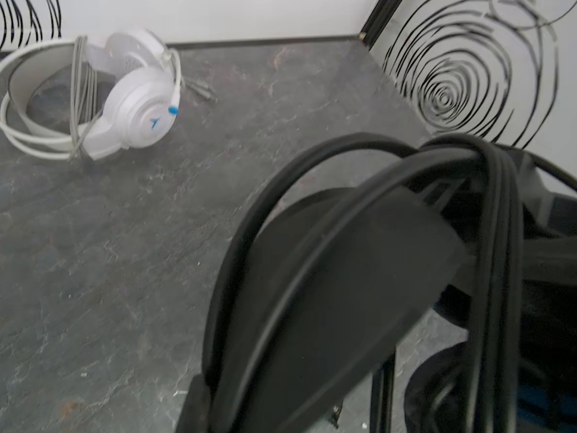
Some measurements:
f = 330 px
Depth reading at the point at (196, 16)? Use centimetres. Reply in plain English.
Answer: The distance between the lens and the point at (196, 16) is 52.5 centimeters.
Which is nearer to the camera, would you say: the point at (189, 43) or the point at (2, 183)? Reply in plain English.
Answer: Of the two, the point at (189, 43) and the point at (2, 183), the one nearest the camera is the point at (2, 183).
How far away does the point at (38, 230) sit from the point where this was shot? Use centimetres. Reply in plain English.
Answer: The range from the camera to the point at (38, 230) is 30.7 centimeters.
